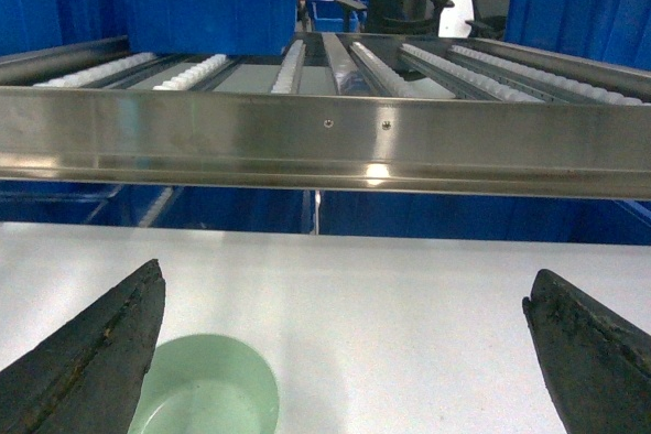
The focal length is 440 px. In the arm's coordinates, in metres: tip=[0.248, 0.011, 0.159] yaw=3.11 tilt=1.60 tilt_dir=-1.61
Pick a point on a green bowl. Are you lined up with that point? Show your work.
Green bowl: pixel (206, 390)
Where the gripper would land if lowered straight down: below the picture
Gap right in the picture ~ -0.090 m
Gap up in the picture ~ 0.150 m
Picture right, in the arm's axes = (cos(yaw), sin(yaw)) = (cos(3.11), sin(3.11)) = (-1.000, 0.032)
Picture up, in the arm's axes = (-sin(yaw), cos(yaw)) = (-0.032, -1.000)
Move = gap right * picture right + gap up * picture up = -0.090 * (-1.000, 0.032) + 0.150 * (-0.032, -1.000) = (0.085, -0.153) m
Target = tip + move = (0.248, 0.011) + (0.085, -0.153) = (0.333, -0.142) m
Length of the move = sqrt(0.085**2 + (-0.153)**2) = 0.175 m
Lined up (within 0.02 m)? 0.175 >= 0.02, so no
